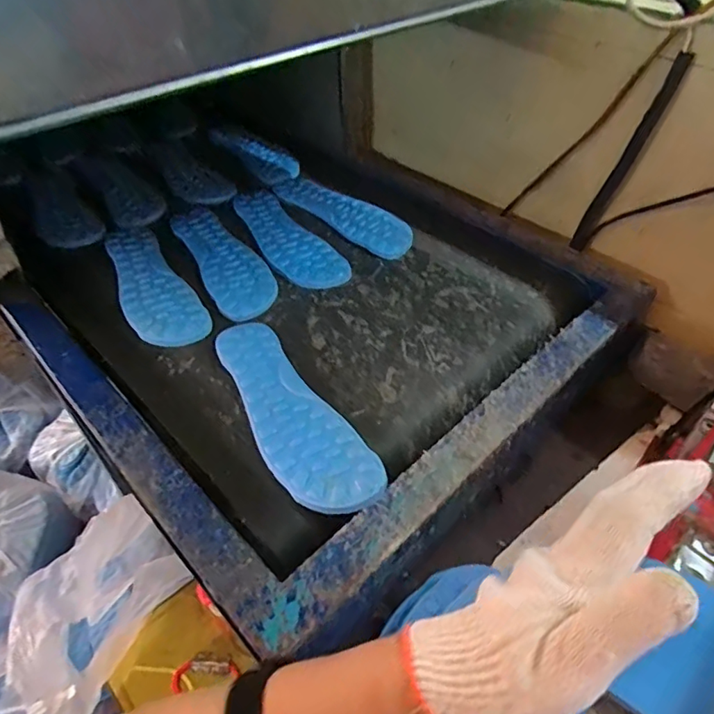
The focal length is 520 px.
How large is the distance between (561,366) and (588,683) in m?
0.381

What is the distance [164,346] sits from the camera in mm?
589

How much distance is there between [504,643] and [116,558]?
79.8cm

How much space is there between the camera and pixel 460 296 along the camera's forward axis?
64.6 centimetres

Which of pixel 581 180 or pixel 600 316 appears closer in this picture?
pixel 600 316

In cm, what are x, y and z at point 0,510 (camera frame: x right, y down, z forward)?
(-65.6, 28.3, 96.6)

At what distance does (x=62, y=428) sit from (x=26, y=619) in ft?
1.418

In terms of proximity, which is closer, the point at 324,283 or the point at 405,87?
the point at 324,283

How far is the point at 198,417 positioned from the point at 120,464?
0.265ft

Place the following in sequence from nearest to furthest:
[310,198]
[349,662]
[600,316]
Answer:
[349,662] → [600,316] → [310,198]

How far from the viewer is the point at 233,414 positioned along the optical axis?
0.522m

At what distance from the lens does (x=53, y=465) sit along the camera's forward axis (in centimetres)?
106.4

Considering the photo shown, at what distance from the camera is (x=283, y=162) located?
0.896 metres

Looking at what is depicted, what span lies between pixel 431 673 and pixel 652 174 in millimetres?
597

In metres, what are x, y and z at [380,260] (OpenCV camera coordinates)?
(0.031, -0.130, 0.707)

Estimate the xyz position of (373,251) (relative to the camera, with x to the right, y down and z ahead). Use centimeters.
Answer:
(2.2, -14.3, 71.1)

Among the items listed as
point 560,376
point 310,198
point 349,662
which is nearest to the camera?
point 349,662

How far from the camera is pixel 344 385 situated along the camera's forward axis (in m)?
0.544

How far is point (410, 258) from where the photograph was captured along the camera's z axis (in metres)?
0.709

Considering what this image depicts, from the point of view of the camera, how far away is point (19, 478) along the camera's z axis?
105.3 cm

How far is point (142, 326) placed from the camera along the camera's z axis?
0.599 metres

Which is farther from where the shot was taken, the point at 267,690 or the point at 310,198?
the point at 310,198

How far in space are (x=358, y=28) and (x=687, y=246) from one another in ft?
1.517
